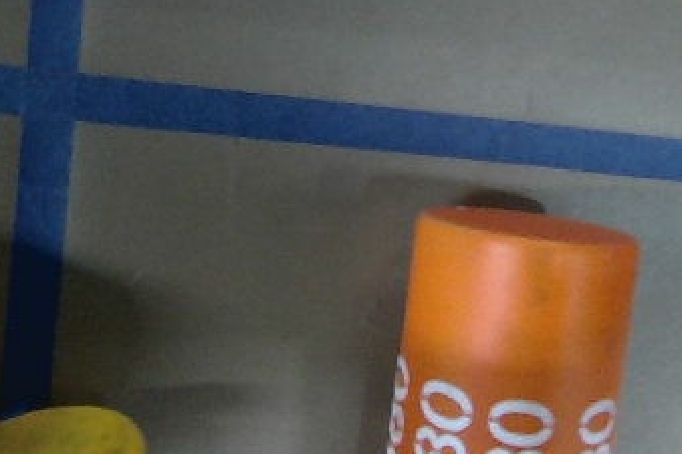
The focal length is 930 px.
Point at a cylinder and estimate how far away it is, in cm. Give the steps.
Position in the image: (509, 368)
Edge pixels: (393, 407), (615, 435)
Span in the image = sqrt((615 - 393)^2 + (435 - 407)^2) = 224 px
Physical span: about 4.4 cm
Depth = focal length * physical span / span in the image = 930 * 4.4 / 224 = 18.3 cm
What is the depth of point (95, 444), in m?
0.178
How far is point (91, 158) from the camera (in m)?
0.195
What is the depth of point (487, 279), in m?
0.174
